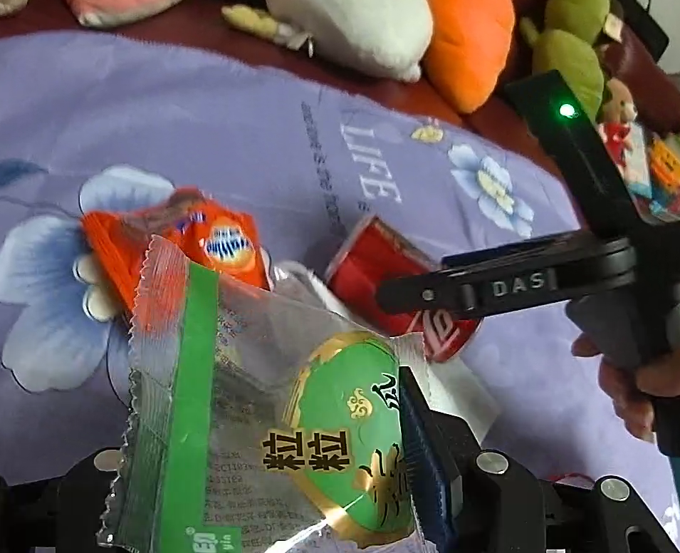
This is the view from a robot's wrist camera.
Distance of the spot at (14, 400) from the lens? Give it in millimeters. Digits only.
158

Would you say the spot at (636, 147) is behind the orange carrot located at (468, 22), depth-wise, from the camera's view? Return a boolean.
true

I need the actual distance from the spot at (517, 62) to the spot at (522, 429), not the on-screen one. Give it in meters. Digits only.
0.999

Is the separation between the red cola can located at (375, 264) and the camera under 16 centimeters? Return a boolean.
false

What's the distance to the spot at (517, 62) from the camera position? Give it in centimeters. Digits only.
96.9

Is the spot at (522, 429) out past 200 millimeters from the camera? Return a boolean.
true

